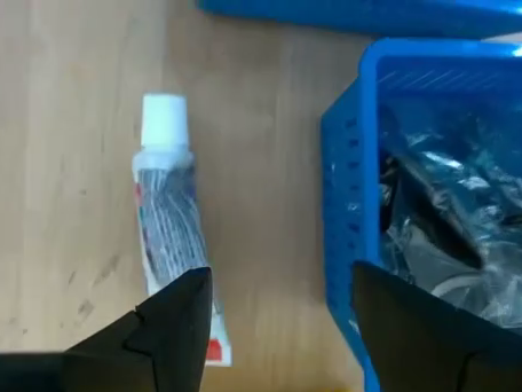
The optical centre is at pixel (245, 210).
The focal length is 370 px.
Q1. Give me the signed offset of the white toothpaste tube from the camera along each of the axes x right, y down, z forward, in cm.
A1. (-2.6, 1.0, 13.0)

